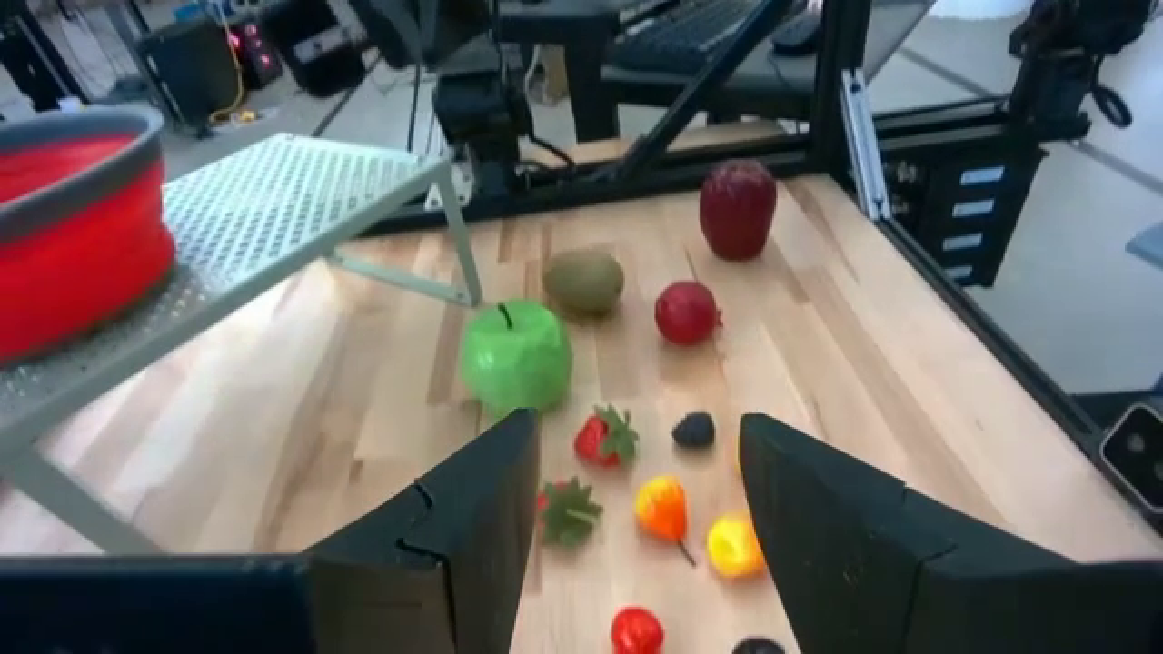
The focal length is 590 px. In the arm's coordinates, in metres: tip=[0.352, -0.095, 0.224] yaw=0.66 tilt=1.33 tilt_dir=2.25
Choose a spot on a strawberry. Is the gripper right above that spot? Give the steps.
Strawberry: at (604, 436)
Going straight down, the gripper lands: below the image
Gap right in the image ≈ -0.016 m
Gap up in the image ≈ 0.185 m
Image right, in the arm's axes = (cos(yaw), sin(yaw)) = (cos(0.66), sin(0.66)) = (0.790, 0.613)
Image up, in the arm's axes = (-sin(yaw), cos(yaw)) = (-0.613, 0.790)
Move = gap right * image right + gap up * image up = -0.016 * (0.790, 0.613) + 0.185 * (-0.613, 0.790) = (-0.126, 0.136) m
Target = tip + move = (0.352, -0.095) + (-0.126, 0.136) = (0.226, 0.041) m
Length of the move = sqrt((-0.126)^2 + 0.136^2) = 0.185 m
Lined up (within 0.02 m)? 0.185 >= 0.02, so no
